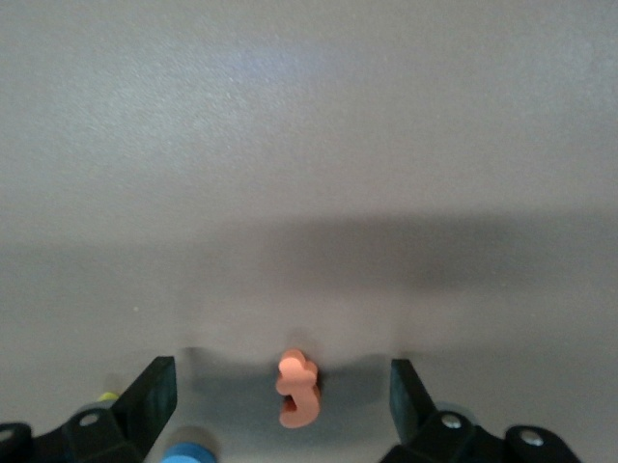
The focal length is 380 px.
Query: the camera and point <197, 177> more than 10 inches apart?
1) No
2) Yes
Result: 1
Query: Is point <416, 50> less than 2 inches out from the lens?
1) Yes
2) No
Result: 2
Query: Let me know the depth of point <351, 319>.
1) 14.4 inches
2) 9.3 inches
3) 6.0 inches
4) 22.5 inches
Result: 3
